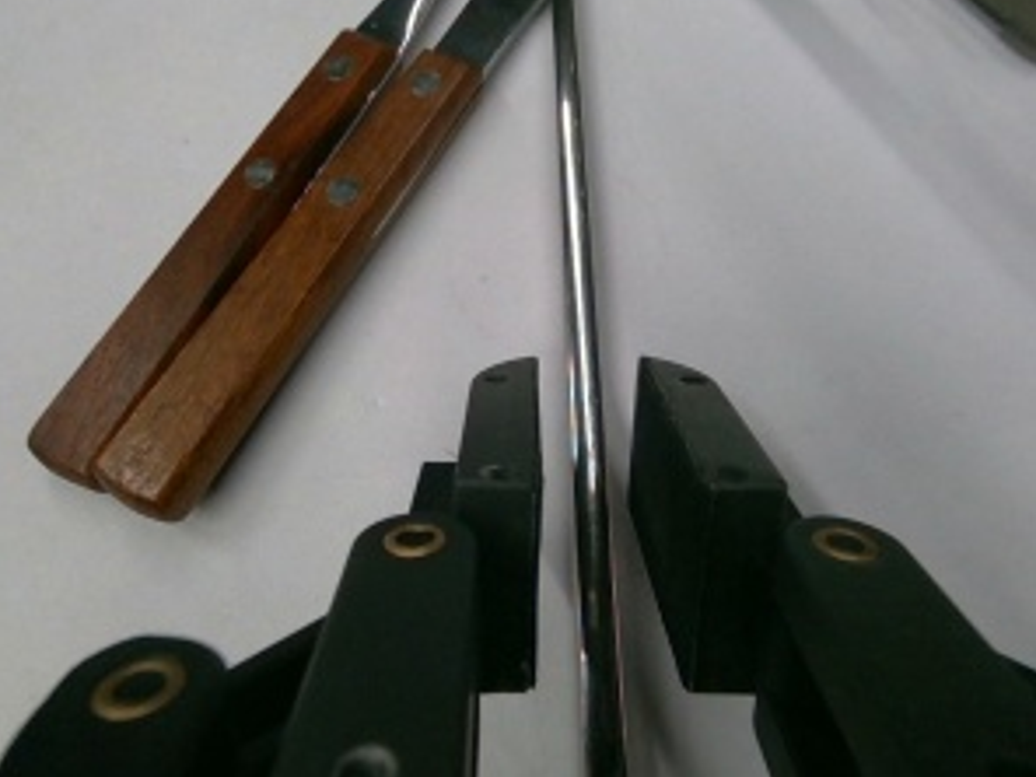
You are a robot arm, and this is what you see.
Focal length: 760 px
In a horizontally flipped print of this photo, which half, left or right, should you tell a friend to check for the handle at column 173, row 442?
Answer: right
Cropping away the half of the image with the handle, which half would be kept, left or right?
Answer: right
